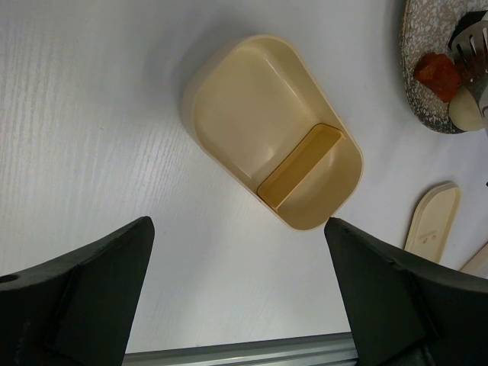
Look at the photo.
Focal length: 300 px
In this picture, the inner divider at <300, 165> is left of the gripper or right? right
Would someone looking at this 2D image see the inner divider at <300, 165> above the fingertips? yes
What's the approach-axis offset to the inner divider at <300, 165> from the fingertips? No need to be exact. 12 cm
